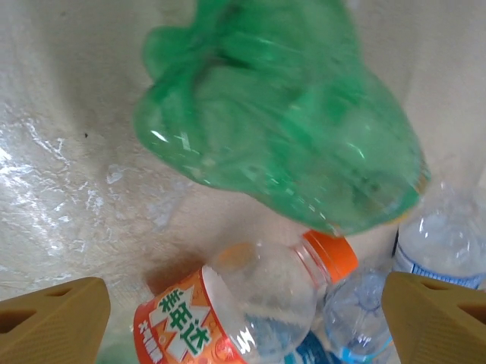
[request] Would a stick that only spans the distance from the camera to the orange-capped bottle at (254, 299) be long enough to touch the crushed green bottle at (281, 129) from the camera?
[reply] yes
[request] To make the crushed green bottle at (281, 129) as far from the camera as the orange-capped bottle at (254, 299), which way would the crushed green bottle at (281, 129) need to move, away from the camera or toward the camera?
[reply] away from the camera
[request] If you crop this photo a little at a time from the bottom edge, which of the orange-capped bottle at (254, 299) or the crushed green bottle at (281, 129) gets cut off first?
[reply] the orange-capped bottle
